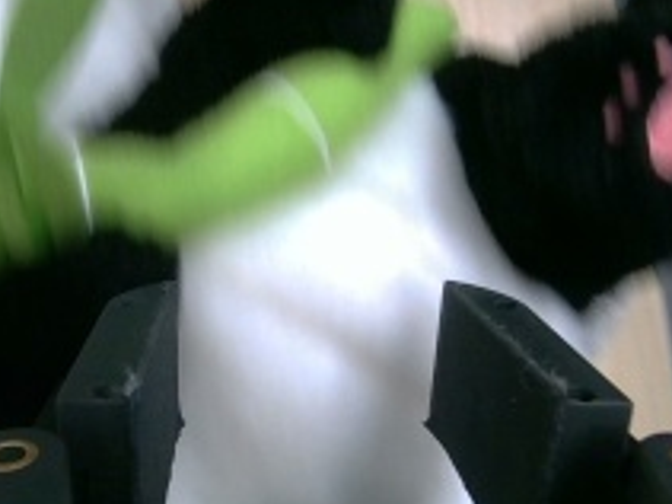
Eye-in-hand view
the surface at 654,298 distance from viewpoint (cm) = 25
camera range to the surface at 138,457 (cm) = 7
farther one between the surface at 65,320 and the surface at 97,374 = surface at 65,320
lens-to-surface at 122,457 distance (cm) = 7
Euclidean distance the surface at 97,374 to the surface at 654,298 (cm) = 22
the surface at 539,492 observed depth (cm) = 8
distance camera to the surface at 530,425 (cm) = 8
